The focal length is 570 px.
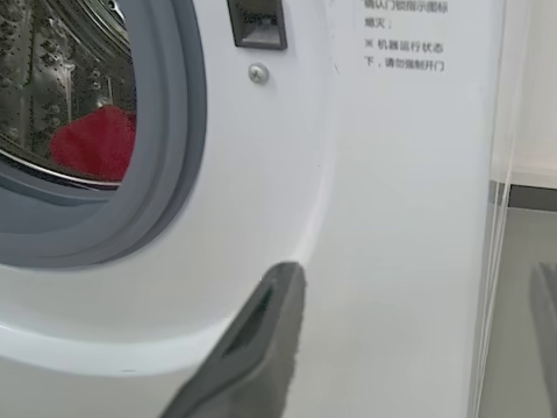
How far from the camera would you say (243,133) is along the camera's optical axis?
282 millimetres

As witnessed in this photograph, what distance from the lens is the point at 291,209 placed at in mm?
292

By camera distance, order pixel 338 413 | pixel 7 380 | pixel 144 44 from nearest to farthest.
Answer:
pixel 144 44
pixel 338 413
pixel 7 380

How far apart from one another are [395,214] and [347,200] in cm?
2.3

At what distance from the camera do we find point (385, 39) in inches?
8.10

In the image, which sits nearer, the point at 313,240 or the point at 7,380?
the point at 313,240

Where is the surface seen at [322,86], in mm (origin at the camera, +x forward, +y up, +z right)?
(241, 50, 19)

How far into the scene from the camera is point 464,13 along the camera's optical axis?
0.621ft

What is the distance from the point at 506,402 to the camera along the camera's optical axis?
0.60m

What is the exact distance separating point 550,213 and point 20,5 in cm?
75.7

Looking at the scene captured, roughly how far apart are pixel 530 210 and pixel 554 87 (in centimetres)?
20.6

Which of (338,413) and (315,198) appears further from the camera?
(338,413)

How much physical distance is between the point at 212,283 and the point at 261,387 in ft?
0.91

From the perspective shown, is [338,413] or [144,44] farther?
[338,413]

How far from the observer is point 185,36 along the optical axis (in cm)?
26.5

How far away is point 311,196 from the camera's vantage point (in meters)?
0.28

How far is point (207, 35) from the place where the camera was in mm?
260

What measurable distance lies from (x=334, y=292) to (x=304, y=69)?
0.366ft

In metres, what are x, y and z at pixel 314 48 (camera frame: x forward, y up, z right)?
(0.237, 0.065, 0.015)

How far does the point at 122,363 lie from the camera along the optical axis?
0.42 m

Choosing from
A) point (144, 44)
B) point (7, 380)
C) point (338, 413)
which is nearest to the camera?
point (144, 44)

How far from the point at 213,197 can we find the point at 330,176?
8.5cm

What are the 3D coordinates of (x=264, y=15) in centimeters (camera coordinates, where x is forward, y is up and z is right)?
(24.4, 7.8, -0.5)
